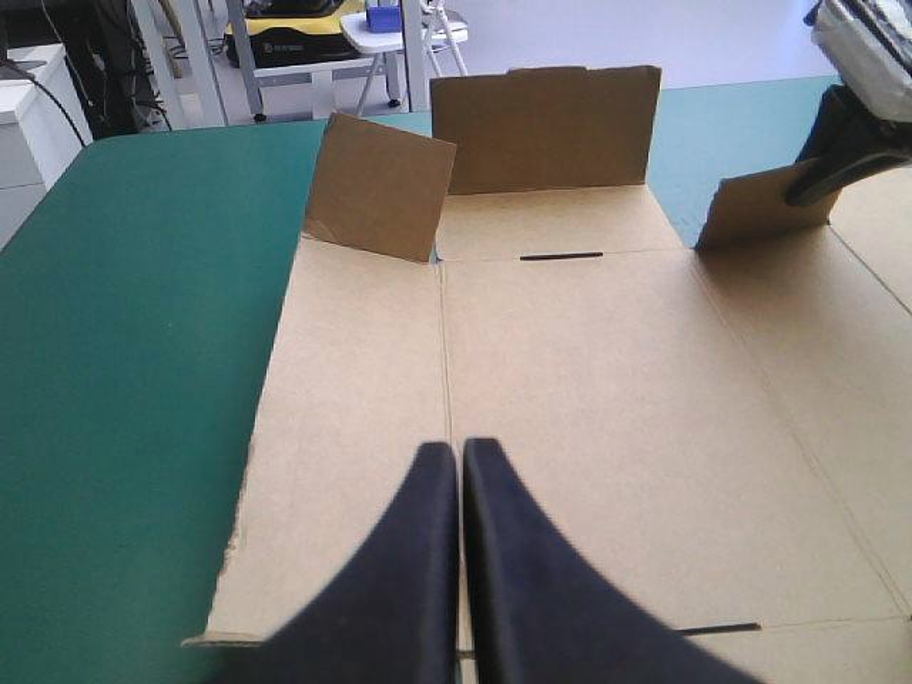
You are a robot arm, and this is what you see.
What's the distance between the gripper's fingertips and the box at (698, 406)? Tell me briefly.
The distance from the fingertips to the box at (698, 406) is 29.3cm.
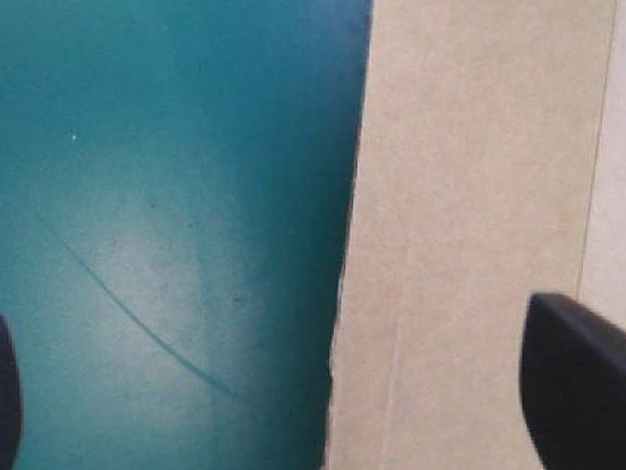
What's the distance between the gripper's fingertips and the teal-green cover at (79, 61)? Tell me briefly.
The distance from the fingertips to the teal-green cover at (79, 61) is 20.3cm.
